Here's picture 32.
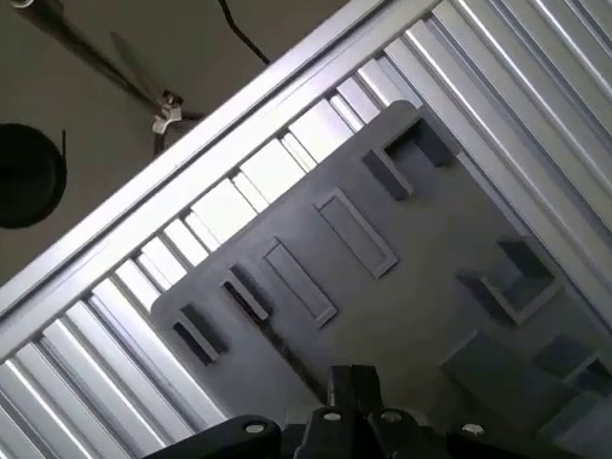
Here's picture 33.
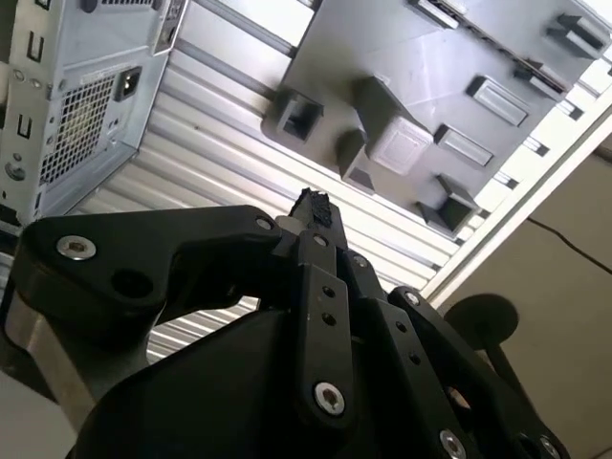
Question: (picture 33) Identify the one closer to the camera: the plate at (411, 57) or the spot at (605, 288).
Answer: the plate at (411, 57)

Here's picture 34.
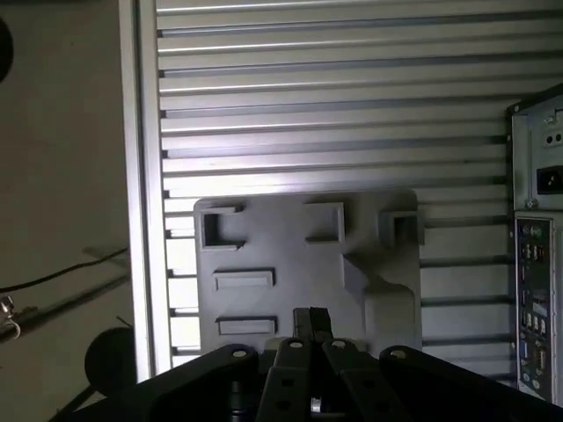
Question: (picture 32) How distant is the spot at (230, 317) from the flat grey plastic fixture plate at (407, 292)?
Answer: 10.9 cm

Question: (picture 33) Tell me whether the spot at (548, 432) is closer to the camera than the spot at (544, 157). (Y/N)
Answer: Y

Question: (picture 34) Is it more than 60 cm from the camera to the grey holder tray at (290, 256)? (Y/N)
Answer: N

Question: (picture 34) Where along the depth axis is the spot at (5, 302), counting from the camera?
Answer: 43.3 cm

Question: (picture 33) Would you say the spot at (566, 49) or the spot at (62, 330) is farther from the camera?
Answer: the spot at (566, 49)

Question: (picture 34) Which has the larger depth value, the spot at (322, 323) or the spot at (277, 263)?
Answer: the spot at (277, 263)

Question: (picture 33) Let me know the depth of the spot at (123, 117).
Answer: 31.6 cm

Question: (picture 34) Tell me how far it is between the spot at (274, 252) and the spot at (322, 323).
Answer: 19.1 cm

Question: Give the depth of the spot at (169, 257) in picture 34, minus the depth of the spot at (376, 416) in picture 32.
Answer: 23.0 cm

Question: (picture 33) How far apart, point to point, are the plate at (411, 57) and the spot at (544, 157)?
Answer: 16.8 cm

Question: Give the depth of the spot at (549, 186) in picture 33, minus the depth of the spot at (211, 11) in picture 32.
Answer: -74.2 cm

